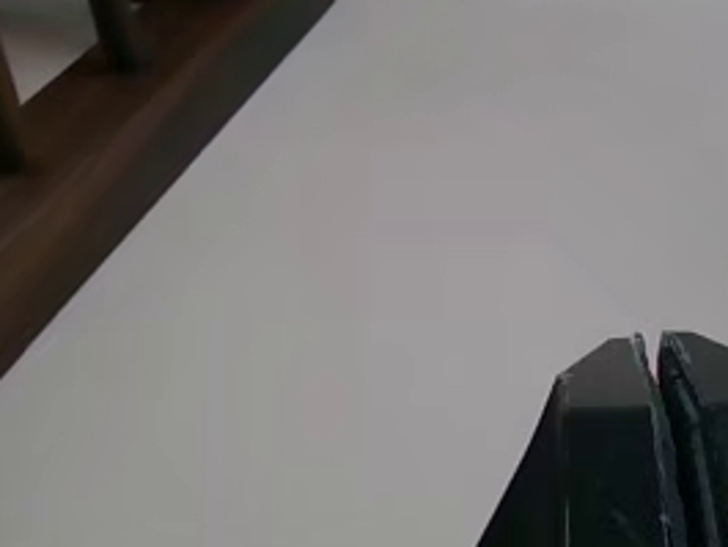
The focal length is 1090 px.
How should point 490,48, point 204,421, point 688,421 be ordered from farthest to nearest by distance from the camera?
point 490,48 → point 204,421 → point 688,421

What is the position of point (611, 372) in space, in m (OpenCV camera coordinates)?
(0.019, 0.008, 0.083)

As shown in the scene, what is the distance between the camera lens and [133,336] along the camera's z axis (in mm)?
194

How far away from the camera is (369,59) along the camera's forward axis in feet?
0.878

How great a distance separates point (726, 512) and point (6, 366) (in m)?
0.147

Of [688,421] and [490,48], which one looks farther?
[490,48]

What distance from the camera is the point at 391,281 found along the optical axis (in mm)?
200

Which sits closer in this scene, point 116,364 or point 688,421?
point 688,421

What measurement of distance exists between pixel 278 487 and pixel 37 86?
14.4 cm

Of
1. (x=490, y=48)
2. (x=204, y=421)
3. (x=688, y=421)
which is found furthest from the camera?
(x=490, y=48)

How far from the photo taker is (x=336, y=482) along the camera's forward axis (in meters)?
0.163

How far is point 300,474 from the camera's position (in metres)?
0.165

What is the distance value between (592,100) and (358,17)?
0.235 ft

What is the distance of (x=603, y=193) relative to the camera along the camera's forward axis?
21.5cm

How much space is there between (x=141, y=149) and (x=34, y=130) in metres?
0.019

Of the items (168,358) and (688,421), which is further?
(168,358)

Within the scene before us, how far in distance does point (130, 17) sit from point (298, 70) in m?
0.049

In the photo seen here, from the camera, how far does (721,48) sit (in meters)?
0.261

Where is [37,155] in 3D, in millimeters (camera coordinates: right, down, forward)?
(-58, -21, 209)

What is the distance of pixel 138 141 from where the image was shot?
0.713 feet

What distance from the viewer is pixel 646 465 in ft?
0.230

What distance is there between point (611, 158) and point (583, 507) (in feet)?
0.549

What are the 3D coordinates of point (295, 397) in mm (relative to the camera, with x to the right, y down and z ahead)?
(-10, 20, 178)
